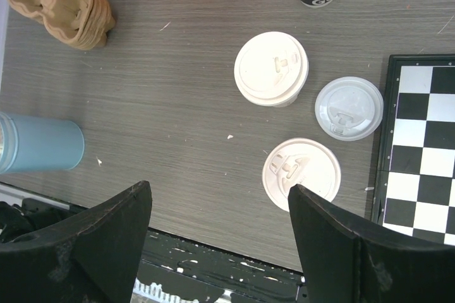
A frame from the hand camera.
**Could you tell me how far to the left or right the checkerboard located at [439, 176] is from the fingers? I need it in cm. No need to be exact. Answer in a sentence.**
The arm's lateral step to align the jaws with the checkerboard located at [439, 176] is 28 centimetres right.

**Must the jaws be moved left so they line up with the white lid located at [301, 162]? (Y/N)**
N

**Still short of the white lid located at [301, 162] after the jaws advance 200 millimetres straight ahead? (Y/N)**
N

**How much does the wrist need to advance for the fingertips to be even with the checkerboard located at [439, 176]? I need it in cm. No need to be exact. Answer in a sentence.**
The axial distance from the jaws to the checkerboard located at [439, 176] is 12 centimetres.

